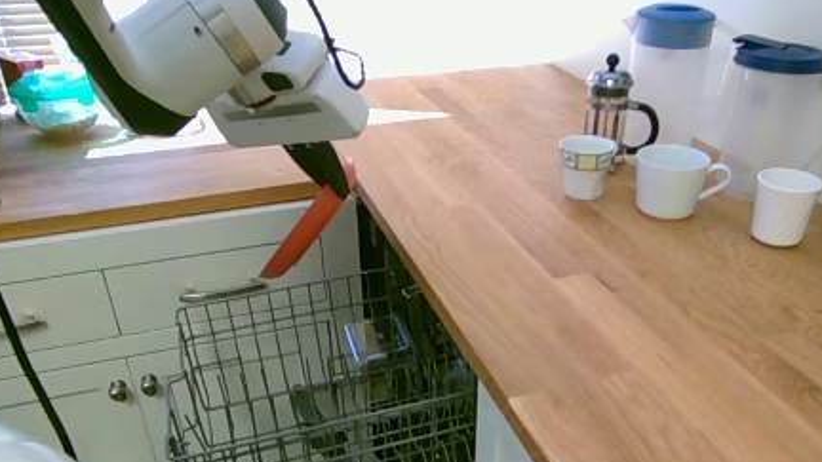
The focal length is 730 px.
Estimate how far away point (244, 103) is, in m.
0.758
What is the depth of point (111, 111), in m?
0.624
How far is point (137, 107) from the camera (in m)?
0.610
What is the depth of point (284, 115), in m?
0.791
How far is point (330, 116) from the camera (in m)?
0.761
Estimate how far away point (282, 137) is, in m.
0.825
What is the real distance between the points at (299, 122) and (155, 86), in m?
0.201
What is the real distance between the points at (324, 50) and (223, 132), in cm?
18.8
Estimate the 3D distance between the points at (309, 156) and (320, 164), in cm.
1.5
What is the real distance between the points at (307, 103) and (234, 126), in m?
0.126
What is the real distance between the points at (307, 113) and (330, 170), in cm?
10.0
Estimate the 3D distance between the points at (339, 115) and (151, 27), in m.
0.201
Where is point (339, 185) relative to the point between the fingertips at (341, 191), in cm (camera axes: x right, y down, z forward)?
0.0, -0.3, -1.9
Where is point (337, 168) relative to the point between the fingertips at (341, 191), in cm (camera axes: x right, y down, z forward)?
-0.1, -2.2, -2.9
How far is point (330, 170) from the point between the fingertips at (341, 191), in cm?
4.6
